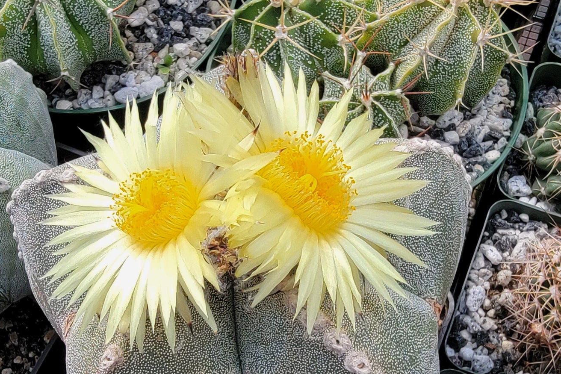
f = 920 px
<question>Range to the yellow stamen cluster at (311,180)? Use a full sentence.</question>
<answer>The distance from the camera to the yellow stamen cluster at (311,180) comes out to 20.3 cm.</answer>
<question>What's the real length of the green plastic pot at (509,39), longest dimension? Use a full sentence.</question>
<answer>The longest measurement of the green plastic pot at (509,39) is around 11.5 cm.</answer>
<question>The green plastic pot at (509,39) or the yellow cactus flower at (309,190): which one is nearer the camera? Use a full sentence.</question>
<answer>Of the green plastic pot at (509,39) and the yellow cactus flower at (309,190), the one in front from the camera's view is the yellow cactus flower.</answer>
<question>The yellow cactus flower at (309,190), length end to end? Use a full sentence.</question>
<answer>The longest visible dimension of the yellow cactus flower at (309,190) is 6.1 cm.</answer>
